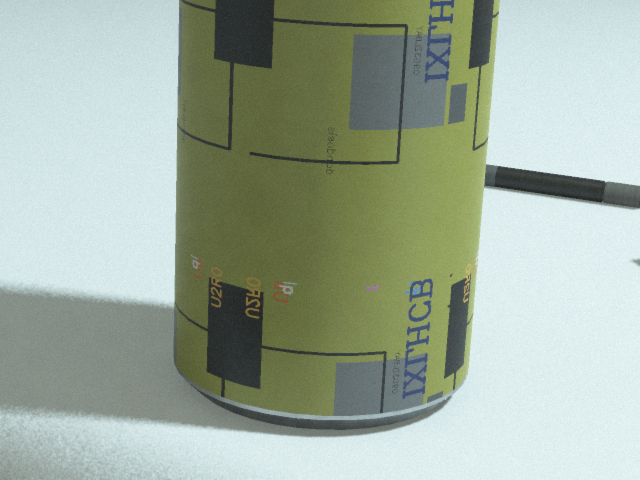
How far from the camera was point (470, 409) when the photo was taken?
0.294 meters

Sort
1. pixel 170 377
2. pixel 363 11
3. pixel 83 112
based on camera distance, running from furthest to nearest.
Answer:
pixel 83 112
pixel 170 377
pixel 363 11

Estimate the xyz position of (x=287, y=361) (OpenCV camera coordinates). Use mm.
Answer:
(-6, 24, 273)

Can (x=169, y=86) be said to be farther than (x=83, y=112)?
Yes

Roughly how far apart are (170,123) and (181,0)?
0.904 feet

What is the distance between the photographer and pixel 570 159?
0.521 metres

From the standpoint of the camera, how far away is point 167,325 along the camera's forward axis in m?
0.334

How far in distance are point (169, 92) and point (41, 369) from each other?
0.319 meters

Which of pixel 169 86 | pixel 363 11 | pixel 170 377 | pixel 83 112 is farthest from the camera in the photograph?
pixel 169 86

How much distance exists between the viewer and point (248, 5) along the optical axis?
25.6cm

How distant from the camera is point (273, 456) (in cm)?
26.8

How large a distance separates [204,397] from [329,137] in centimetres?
6.9

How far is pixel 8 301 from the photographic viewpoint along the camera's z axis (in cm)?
34.5

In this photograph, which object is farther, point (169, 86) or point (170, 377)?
point (169, 86)

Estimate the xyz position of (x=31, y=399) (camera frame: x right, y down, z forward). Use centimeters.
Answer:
(-6.1, 3.4, 28.9)

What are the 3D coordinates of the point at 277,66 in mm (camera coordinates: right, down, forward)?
(-8, -33, 257)

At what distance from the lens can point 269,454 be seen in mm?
269

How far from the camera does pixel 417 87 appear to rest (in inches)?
10.22

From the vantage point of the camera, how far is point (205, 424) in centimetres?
28.1

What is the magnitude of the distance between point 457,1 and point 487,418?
0.293 ft

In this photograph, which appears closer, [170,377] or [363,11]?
[363,11]

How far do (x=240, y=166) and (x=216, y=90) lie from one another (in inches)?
0.61

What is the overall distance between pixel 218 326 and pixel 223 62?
5.4cm
